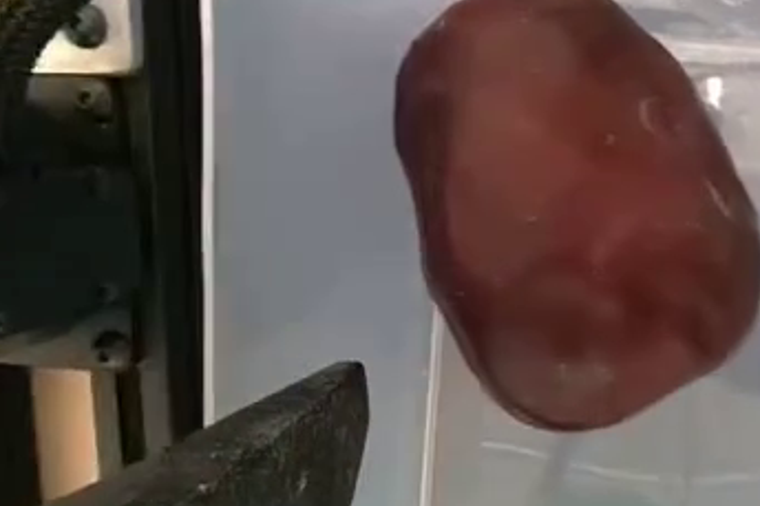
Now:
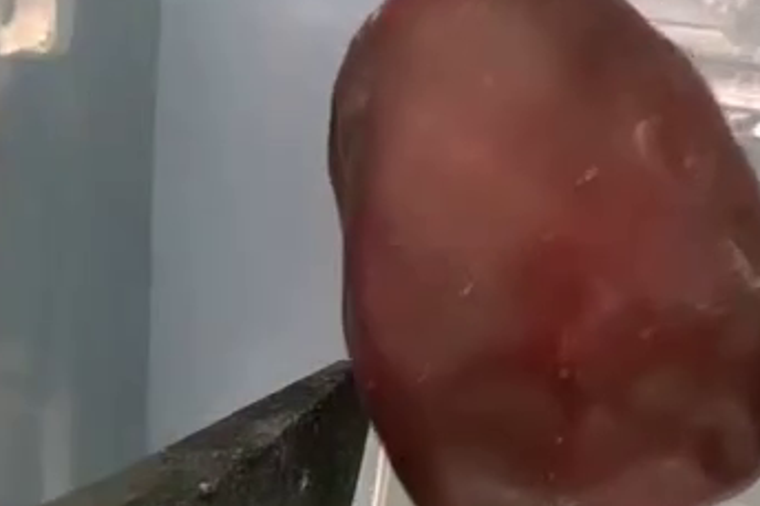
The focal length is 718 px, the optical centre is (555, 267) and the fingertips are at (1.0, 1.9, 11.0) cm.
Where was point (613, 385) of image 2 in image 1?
[629, 287]
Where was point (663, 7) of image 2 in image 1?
out of view
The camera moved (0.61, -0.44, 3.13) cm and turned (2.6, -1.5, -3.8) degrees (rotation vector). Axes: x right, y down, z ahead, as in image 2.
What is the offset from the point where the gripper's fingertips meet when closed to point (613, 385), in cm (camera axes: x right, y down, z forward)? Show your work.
Match in image 1: (629, 287)
Lens distortion: small
Without the rotation = (629, 287) rotated by (-2.6, 1.5, 3.8) degrees = (646, 325)
Parallax in y = 325 − 385 = -60 px
Pixels from centre = 325 − 267 = 58 px
Depth = (focal length × move down − pixels from centre × move ahead) ÷ parallax = (718 × (-0.44) − 58 × 3.13) ÷ (-60) = (-315.92 − 181.54) ÷ (-60) = -497.46 ÷ (-60) = 8.3 cm
Right of the camera = (x − centre x) × depth ÷ focal length = (613 − 555) × 8.3 ÷ 718 = 0.7 cm
Down from the camera = (y − centre y) × depth ÷ focal length = (385 − 267) × 8.3 ÷ 718 = 1.4 cm
Offset = (right, down, depth) − fingertips = (0.7, 1.4, 8.3) − (1.0, 1.9, 11.0) = (-0.3, -0.5, -2.7) cm
Is that point where the fingertips would close? maybe
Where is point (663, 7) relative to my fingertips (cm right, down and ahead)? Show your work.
Match in image 1: out of view, so can't triangulate
Depth ≈ 11.9 cm
Right of the camera = (x − centre x) × depth ÷ focal length = (663 − 555) × 11.9 ÷ 718 = 1.8 cm
Down from the camera = (y − centre y) × depth ÷ focal length = (7 − 267) × 11.9 ÷ 718 = -4.3 cm
Offset = (right, down, depth) − fingertips = (1.8, -4.3, 11.9) − (1.0, 1.9, 11.0) = (0.8, -6.2, 0.9) cm
Is that point where the fingertips would close? no
